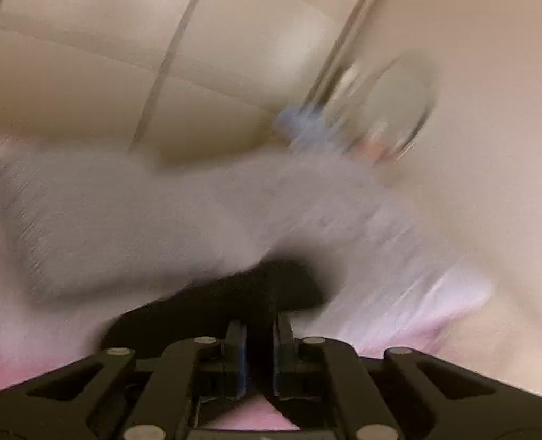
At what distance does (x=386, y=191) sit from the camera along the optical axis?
1.186 metres

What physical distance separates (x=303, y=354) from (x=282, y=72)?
2.048 meters

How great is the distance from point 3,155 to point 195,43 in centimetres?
120.0

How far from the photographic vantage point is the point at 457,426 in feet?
0.192

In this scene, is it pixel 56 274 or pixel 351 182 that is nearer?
pixel 56 274

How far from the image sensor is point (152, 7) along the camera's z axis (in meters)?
1.535

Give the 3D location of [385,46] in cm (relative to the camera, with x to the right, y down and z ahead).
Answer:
(59.2, -89.4, 185.0)

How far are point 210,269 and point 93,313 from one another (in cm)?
25.2

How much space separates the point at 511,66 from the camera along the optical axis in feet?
4.183

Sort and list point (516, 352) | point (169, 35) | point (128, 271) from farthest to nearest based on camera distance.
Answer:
point (169, 35) → point (516, 352) → point (128, 271)

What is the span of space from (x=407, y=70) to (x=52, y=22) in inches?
64.59

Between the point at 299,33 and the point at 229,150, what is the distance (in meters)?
0.736

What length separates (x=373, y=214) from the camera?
3.509 ft

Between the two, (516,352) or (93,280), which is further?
(516,352)

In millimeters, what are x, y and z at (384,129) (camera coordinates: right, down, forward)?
(518, -412, 1723)

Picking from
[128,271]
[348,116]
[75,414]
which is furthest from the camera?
[348,116]

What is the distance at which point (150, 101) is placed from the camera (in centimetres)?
179.6

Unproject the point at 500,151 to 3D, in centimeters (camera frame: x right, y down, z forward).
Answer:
(86.4, -25.8, 130.0)

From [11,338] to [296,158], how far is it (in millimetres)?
995

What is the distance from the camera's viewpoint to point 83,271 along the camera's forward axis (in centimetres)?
56.7

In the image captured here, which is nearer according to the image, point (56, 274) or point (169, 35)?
point (56, 274)

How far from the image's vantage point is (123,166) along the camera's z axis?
76.8 cm

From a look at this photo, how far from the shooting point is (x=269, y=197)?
113.1cm
